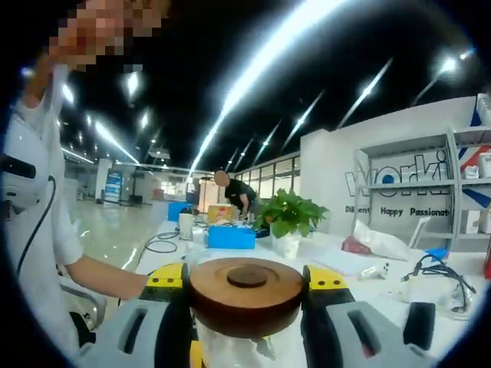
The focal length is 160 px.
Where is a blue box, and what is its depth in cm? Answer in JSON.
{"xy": [222, 237], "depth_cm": 71.7}
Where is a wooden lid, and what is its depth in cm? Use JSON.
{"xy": [246, 297], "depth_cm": 6.7}
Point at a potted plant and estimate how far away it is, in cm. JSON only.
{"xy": [290, 215], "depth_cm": 74.8}
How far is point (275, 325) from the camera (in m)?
0.06
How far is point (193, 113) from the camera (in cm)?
327.3
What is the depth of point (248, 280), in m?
0.08
